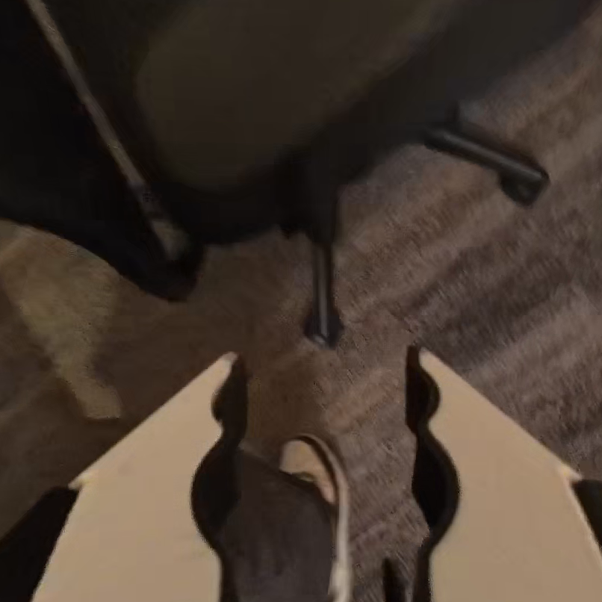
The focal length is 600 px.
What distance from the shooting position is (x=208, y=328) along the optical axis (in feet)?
3.644

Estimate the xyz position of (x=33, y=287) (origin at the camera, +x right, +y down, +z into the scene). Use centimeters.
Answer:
(-50.6, -0.9, 120.9)

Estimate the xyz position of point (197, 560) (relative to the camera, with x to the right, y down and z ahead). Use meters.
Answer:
(-0.014, 0.035, 0.075)

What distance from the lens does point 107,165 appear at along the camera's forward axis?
1.848 feet

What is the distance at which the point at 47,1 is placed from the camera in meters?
0.683

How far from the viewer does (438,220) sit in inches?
40.73

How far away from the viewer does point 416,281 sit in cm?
103.0

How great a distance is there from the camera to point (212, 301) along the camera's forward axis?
1115mm

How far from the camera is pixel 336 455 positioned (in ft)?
3.340

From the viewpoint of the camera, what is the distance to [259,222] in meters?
0.569

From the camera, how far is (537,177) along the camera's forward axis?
0.914m
